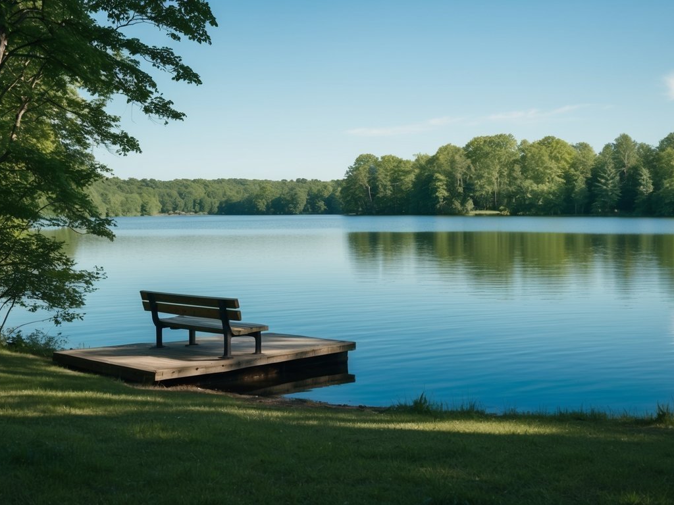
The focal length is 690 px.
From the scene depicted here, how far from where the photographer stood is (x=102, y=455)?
519 centimetres

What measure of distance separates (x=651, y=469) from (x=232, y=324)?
7.70 metres

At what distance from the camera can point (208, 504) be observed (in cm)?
427

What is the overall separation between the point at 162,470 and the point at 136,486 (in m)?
0.37

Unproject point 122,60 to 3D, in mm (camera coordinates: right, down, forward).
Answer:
(-4448, -3983, 14205)

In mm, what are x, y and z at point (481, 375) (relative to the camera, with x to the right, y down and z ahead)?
(2721, 2327, 13071)

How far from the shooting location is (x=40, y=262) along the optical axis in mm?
15116

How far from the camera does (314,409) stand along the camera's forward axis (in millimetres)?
9129

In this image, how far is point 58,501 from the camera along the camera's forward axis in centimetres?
420

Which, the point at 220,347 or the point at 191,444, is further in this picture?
the point at 220,347

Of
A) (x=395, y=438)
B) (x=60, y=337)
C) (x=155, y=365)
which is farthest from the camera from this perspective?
(x=60, y=337)

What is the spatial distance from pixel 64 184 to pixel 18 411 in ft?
24.3

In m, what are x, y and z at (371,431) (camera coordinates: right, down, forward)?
(0.34, 1.77, 6.80)

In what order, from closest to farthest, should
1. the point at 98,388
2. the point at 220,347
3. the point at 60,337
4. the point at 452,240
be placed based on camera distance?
the point at 98,388, the point at 220,347, the point at 60,337, the point at 452,240

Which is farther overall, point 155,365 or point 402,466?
point 155,365

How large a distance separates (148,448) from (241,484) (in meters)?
1.20

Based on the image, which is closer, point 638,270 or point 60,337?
point 60,337

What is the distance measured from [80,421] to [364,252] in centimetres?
3742

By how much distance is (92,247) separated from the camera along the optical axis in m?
56.5

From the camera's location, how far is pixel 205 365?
36.2ft

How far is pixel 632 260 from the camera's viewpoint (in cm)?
3454

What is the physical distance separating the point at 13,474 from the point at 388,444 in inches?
118

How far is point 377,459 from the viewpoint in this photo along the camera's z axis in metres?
5.49
